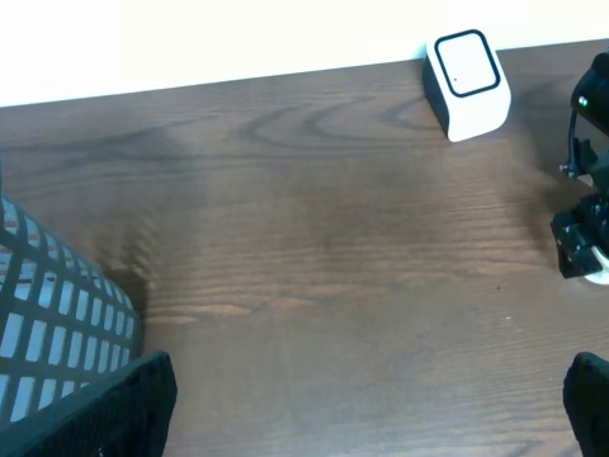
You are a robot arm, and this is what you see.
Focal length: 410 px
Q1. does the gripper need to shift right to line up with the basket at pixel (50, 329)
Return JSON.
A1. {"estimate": false}

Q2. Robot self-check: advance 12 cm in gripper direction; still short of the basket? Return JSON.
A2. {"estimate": true}

